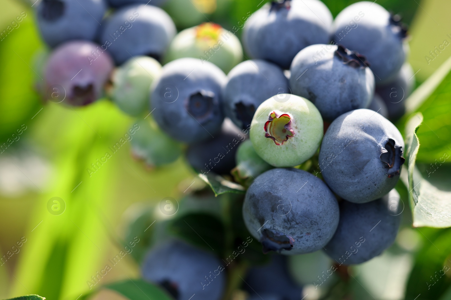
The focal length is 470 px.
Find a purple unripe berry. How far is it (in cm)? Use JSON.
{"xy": [77, 72], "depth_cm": 8.8}
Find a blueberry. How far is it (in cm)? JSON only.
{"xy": [290, 211], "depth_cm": 6.9}
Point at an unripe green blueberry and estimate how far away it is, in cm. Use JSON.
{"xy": [207, 45], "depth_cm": 8.9}
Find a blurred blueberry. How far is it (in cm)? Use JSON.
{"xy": [188, 100], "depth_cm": 8.3}
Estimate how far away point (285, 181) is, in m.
0.07
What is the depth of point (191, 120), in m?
0.08
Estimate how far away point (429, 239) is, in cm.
9.4
